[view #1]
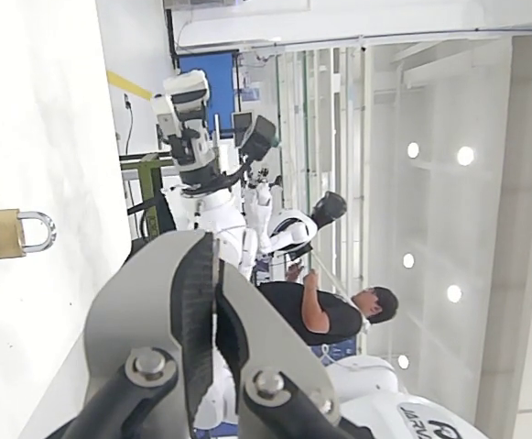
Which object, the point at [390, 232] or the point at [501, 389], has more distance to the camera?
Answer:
the point at [390, 232]
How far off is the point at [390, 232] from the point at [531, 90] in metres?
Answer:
2.49 m
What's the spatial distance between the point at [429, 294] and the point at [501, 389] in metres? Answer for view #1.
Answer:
1.36 m
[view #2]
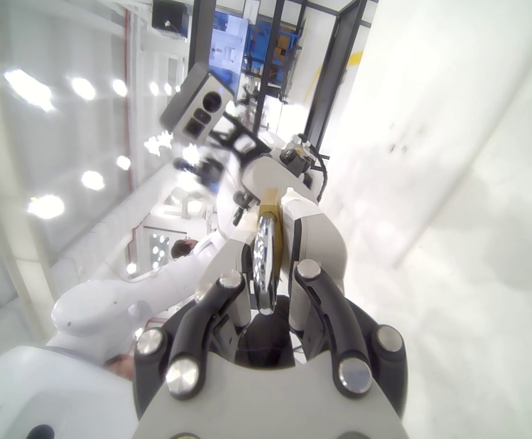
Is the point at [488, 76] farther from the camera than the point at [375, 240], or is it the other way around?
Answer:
the point at [375, 240]
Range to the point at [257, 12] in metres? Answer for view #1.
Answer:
4.54 m
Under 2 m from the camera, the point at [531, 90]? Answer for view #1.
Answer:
no
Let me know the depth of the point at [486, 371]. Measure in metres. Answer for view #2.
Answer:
0.14 m
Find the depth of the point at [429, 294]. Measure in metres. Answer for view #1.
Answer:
5.44 m
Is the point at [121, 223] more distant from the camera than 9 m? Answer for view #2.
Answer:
no
